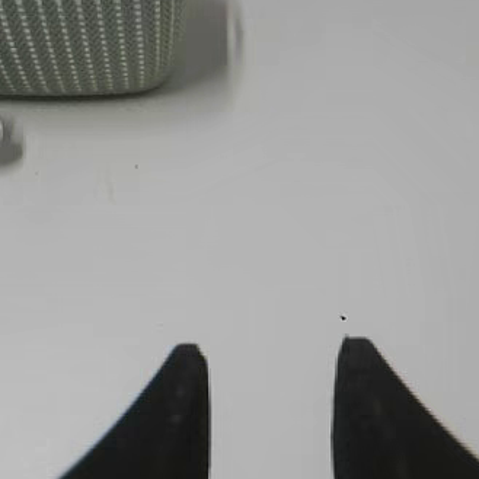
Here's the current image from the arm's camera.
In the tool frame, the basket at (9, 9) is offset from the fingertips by 14.7 cm to the left, 2.7 cm up and 34.1 cm forward.
